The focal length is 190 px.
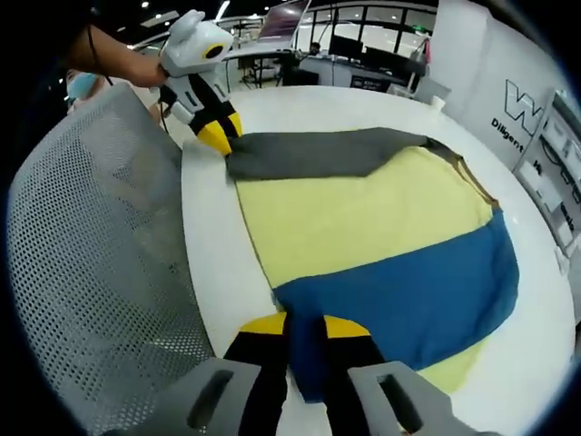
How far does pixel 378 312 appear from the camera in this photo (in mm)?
126

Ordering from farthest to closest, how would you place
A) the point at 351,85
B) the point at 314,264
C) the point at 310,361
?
the point at 351,85, the point at 314,264, the point at 310,361

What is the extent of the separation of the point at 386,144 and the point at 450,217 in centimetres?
14.0

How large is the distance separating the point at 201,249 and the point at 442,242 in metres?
0.240

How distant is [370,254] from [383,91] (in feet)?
8.300

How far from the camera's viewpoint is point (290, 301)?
0.127 metres

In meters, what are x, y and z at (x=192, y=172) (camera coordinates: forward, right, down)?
(0.204, -0.135, -0.068)

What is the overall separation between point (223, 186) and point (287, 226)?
0.284ft

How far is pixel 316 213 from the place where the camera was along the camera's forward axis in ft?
0.583

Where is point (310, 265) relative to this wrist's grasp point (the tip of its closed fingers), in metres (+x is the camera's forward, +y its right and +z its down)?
(0.018, -0.004, -0.026)

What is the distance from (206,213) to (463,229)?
0.304 m

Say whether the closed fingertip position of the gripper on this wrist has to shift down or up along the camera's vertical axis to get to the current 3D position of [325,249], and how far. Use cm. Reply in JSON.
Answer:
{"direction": "up", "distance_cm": 3.7}

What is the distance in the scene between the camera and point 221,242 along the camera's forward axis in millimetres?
151

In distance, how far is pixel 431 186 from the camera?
0.228 meters

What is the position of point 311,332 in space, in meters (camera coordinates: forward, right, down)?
(0.114, 0.007, 0.070)

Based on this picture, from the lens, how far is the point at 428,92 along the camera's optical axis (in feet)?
4.746

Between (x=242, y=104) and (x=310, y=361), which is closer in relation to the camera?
(x=310, y=361)

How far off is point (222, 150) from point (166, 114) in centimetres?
10.2

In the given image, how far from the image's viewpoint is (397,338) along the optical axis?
11.3 centimetres

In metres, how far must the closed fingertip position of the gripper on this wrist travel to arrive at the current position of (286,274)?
0.033

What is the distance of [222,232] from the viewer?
157 mm

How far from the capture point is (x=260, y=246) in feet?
0.498

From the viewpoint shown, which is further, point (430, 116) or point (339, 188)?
point (430, 116)

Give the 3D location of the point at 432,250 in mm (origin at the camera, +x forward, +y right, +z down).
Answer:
(163, 133, 24)

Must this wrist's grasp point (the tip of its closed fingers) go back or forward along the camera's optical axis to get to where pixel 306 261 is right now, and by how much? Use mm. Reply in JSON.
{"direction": "forward", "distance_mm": 20}

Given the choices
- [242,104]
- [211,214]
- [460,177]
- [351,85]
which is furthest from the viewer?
[351,85]

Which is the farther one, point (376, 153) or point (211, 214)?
point (376, 153)
